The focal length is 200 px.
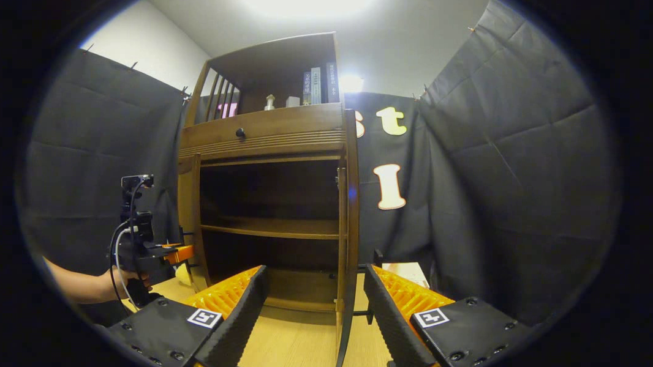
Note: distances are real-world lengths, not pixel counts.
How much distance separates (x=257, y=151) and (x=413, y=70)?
1.97 metres

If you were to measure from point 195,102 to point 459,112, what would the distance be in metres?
1.24

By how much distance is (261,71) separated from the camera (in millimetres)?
781

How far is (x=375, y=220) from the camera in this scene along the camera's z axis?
1.16 meters

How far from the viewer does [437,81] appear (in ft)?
3.17

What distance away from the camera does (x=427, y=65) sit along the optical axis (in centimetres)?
156.2

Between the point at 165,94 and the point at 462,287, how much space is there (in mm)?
2326

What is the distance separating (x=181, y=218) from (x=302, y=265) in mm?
575

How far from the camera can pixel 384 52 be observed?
4.997 feet

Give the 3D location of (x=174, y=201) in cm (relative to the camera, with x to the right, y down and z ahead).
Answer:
(-102.5, 13.7, 104.2)

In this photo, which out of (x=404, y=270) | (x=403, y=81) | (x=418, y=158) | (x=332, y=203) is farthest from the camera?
(x=403, y=81)

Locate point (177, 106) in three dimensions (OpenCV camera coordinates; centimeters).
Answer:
(-117.6, -70.8, 112.7)

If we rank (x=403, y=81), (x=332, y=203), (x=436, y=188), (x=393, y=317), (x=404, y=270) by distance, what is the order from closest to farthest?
(x=393, y=317), (x=404, y=270), (x=332, y=203), (x=436, y=188), (x=403, y=81)

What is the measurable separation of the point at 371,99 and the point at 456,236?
1233mm

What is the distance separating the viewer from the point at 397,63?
155.0 cm

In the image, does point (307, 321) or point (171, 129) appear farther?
point (171, 129)

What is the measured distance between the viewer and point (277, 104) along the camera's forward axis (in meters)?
0.89

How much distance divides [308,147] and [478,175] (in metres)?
0.77

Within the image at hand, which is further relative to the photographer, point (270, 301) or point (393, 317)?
point (270, 301)

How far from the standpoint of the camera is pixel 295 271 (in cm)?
76.9

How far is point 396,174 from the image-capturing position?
1.21 m

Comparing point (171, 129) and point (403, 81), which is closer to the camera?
point (171, 129)

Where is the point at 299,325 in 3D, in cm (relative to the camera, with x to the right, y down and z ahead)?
(-8.2, 52.2, 47.9)
